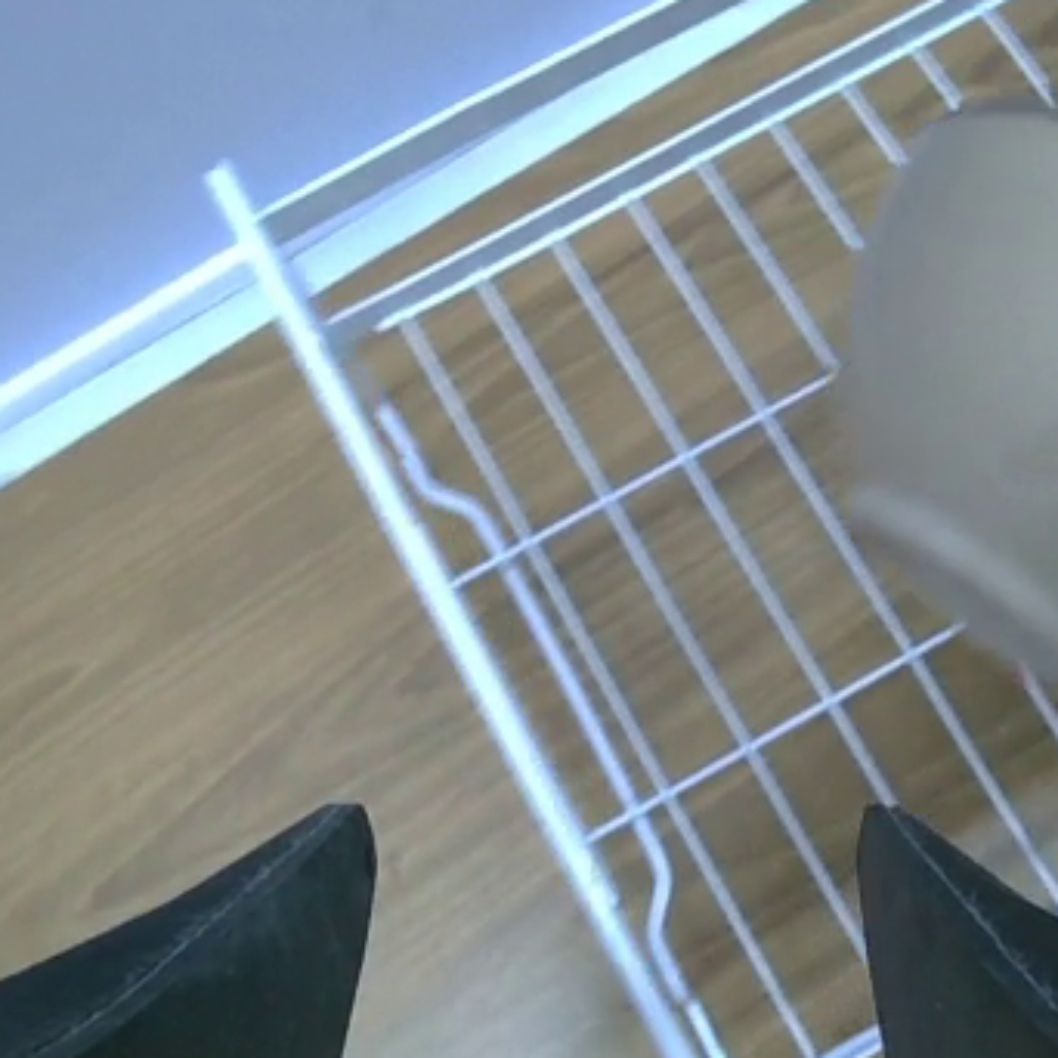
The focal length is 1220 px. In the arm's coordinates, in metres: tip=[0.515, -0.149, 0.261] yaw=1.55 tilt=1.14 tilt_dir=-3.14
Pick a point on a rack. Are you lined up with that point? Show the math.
Rack: at (573, 409)
Going straight down, the gripper lands at: (676, 938)
Offset right in the picture ≈ -0.034 m
Offset up in the picture ≈ 0.177 m
Picture right, in the arm's axes = (cos(yaw), sin(yaw)) = (cos(1.55), sin(1.55)) = (0.021, 1.000)
Picture up, in the arm's axes = (-sin(yaw), cos(yaw)) = (-1.000, 0.021)
Move = offset right × picture right + offset up × picture up = -0.034 × (0.021, 1.000) + 0.177 × (-1.000, 0.021) = (-0.178, -0.030) m
Target = tip + move = (0.515, -0.149) + (-0.178, -0.030) = (0.337, -0.179) m
Length of the move = √((-0.178)² + (-0.030)²) = 0.181 m
Lined up (within 0.02 m)? 0.181 ≥ 0.02, so no
